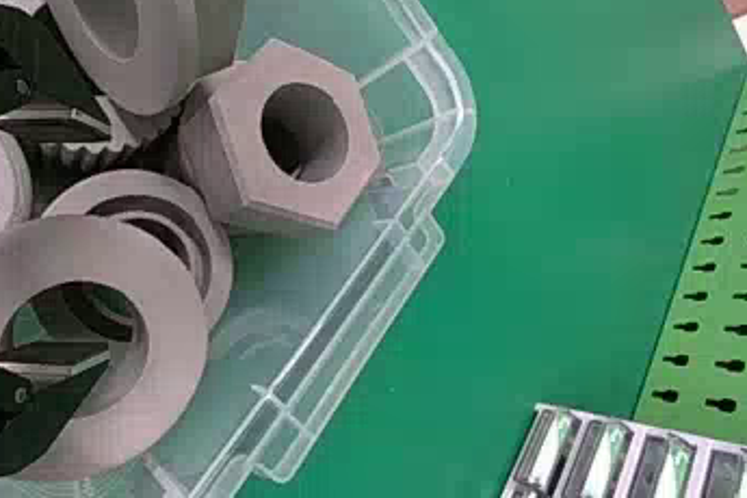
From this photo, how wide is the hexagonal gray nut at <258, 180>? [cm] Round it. 10
